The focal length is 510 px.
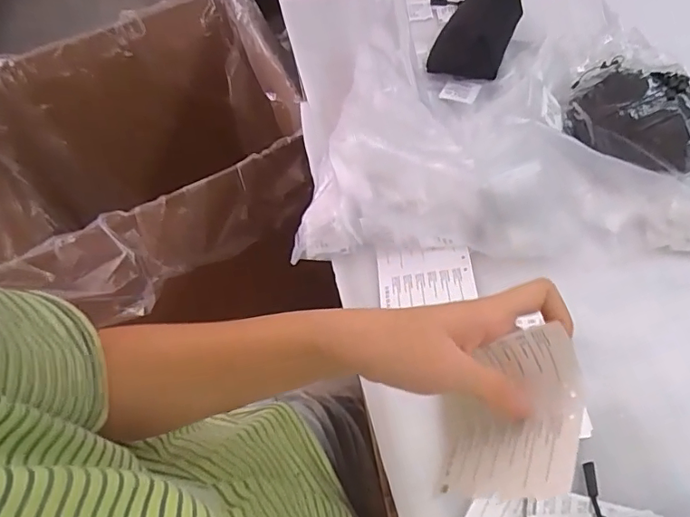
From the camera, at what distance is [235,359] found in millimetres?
325

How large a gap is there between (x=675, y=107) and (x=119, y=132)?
1085 mm

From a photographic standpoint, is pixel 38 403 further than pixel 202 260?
No

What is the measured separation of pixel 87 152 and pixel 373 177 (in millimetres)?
910

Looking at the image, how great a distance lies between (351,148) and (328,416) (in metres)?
0.27

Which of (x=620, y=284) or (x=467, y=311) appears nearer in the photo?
(x=467, y=311)

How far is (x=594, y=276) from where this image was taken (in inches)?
17.91

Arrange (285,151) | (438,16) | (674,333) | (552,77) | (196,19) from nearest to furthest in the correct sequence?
1. (674,333)
2. (552,77)
3. (438,16)
4. (285,151)
5. (196,19)

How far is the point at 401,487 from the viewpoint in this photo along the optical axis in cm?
39.9

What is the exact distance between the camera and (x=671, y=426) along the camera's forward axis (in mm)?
394

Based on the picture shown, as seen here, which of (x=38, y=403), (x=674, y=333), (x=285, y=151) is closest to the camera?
(x=38, y=403)

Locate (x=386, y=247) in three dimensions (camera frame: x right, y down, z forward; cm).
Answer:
(4.1, -1.1, 49.6)

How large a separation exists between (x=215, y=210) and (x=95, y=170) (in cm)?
50.0

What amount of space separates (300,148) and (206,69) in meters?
0.43

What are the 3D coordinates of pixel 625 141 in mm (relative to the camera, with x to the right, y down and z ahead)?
(277, -116, 470)

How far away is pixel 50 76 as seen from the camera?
1074 millimetres

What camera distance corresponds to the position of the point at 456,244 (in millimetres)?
485

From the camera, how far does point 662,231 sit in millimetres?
447

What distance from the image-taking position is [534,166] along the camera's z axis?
0.43 meters

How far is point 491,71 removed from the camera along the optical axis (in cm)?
56.4

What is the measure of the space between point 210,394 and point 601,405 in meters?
0.31

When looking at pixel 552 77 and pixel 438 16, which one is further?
pixel 438 16

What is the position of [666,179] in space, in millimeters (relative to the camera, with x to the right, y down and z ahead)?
(309, -76, 456)
